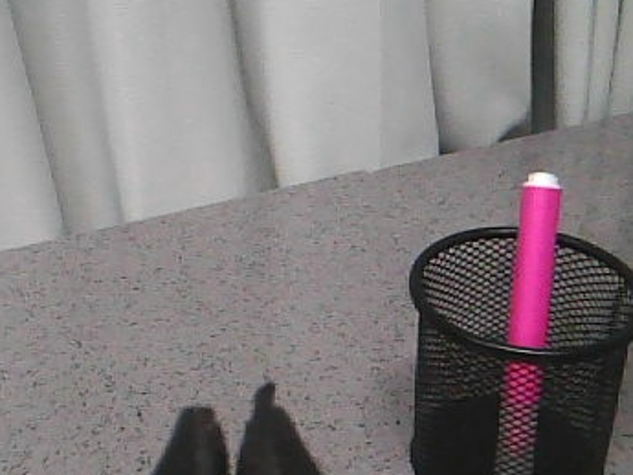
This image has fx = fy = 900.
Prompt: Of point (x=8, y=147) and point (x=555, y=66), is the latter farther from the camera? (Y/N)
Response: Y

Prompt: depth of point (x=393, y=138)
Measure in millimetres.
Response: about 659 mm

Prompt: Determine whether point (x=351, y=398) is positioned farther from the camera than point (x=520, y=435). (Y/N)
Response: Y

